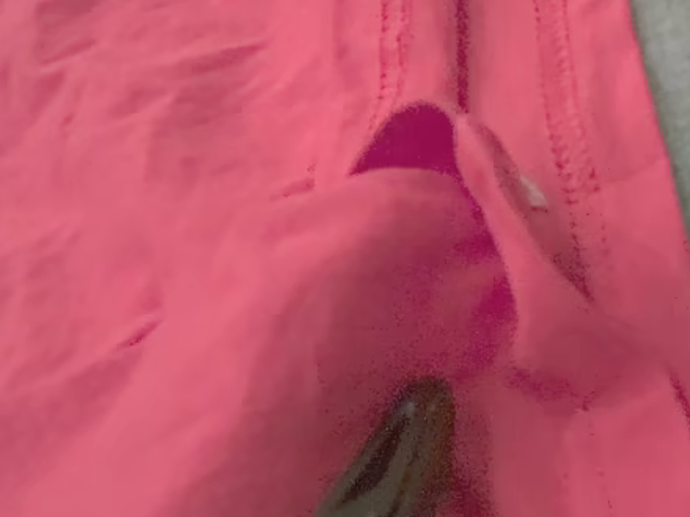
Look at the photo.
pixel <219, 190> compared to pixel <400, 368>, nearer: pixel <400, 368>
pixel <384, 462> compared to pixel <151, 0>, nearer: pixel <384, 462>
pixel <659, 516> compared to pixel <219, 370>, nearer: pixel <659, 516>
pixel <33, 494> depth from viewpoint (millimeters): 138
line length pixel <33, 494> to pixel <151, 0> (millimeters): 111
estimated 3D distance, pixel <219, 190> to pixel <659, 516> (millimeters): 98
